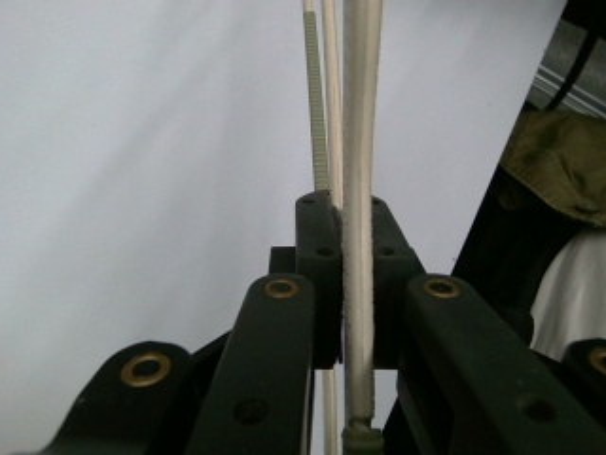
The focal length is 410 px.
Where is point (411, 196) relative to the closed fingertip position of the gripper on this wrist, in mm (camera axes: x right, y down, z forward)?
(57, -22, 148)

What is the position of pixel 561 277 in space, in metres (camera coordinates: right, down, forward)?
(0.172, 0.034, 0.269)

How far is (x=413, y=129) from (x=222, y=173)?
13.2 cm

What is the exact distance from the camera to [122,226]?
0.227m

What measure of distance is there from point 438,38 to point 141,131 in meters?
0.226

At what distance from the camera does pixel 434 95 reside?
29.0 cm

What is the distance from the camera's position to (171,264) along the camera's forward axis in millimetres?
224

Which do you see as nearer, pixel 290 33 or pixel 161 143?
pixel 161 143

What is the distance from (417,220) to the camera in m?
0.254

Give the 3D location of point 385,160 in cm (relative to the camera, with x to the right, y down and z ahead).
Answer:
(5.3, -4.4, 26.6)

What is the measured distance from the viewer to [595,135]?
0.322 metres

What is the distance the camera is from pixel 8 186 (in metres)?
0.226

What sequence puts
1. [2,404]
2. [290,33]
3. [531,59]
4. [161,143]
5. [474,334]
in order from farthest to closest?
[531,59] → [290,33] → [161,143] → [2,404] → [474,334]

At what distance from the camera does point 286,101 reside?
0.270m

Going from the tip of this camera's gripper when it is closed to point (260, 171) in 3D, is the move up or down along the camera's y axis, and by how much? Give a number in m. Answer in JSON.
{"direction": "up", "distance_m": 0.036}

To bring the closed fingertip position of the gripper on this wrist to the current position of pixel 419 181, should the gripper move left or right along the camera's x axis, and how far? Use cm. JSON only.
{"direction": "right", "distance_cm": 6.3}

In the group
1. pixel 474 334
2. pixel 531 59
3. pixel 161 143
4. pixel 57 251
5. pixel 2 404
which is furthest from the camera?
pixel 531 59

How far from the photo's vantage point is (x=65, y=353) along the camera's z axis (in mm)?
202

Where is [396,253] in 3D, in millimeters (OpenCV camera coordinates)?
(21, 6, 90)

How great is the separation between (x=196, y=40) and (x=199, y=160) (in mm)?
90

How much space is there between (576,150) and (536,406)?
0.316 m

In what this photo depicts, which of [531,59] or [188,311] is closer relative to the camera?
[188,311]

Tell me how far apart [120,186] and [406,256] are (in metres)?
0.195

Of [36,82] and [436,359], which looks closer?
[436,359]

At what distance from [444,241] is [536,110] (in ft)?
0.638

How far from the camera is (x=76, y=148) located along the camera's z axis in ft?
0.782

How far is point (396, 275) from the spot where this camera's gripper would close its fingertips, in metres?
0.028
